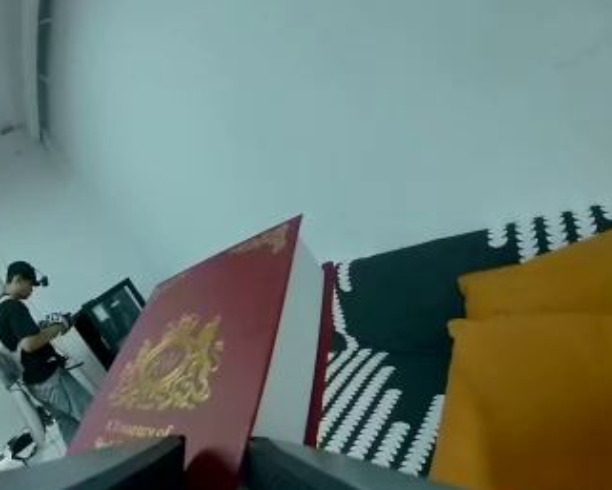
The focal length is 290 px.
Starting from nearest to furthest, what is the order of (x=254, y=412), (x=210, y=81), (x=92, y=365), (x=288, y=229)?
(x=254, y=412) → (x=288, y=229) → (x=210, y=81) → (x=92, y=365)

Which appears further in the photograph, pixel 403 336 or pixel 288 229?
pixel 403 336

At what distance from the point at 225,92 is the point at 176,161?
13.17 inches

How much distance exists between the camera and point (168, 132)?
75.0 cm

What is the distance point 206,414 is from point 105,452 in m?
0.047

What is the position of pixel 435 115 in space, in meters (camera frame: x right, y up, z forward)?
(0.175, 0.171, 0.380)

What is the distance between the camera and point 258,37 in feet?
1.468

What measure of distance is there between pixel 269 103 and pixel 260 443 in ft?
1.812

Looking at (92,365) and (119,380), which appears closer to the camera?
(119,380)

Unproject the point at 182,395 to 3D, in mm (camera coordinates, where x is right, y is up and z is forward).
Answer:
(-52, -65, 105)

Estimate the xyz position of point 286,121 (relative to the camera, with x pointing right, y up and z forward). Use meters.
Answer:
(-0.028, 0.227, 0.527)

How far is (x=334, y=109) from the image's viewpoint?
46.3cm

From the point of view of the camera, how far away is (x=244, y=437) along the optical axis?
8.9 cm

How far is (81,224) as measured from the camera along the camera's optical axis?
176.7cm

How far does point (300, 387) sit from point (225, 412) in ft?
0.115

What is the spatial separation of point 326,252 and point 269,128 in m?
0.277

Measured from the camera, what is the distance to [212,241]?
923 mm

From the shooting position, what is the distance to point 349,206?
545 mm

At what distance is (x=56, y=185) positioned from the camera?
1707mm

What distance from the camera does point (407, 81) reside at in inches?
14.80

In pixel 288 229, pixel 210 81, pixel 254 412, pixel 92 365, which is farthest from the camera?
pixel 92 365

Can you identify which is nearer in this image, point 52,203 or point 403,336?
point 403,336

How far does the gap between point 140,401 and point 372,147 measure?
45.9cm
